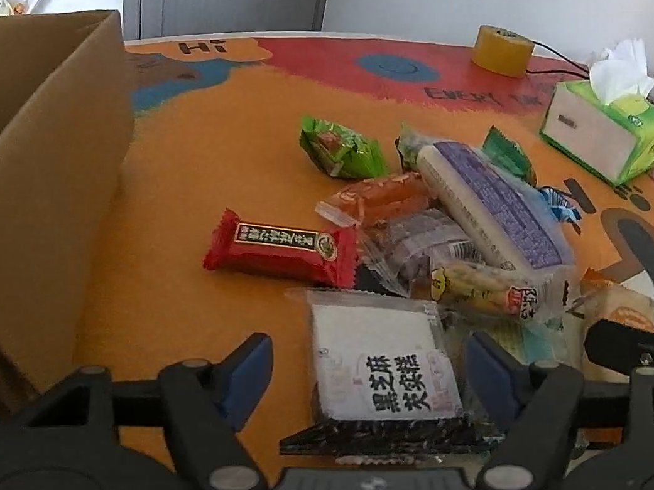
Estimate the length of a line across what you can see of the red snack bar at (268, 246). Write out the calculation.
True span ≈ 7.0 cm
Edges: (212, 238), (357, 259)
Span in the image = √((357 - 212)² + (259 - 238)²) = 147 px
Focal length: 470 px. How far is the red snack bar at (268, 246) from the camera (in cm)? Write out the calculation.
Depth = focal length · true span / span in the image = 470 · 7.0 / 147 = 22.4 cm
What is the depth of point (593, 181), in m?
0.38
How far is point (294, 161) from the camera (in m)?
0.31
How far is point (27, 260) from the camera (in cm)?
11.3
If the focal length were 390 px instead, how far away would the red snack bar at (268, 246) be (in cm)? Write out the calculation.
Depth = focal length · true span / span in the image = 390 · 7.0 / 147 = 18.6 cm
